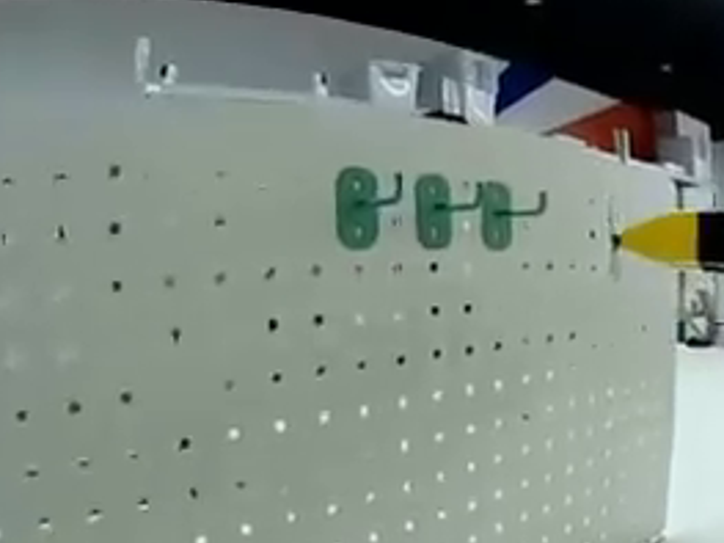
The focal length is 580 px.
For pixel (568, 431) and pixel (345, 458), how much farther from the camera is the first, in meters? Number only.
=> 0.099
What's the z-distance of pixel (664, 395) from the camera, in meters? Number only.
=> 0.484
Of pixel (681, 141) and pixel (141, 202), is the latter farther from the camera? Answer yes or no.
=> no
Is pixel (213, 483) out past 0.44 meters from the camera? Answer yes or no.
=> no
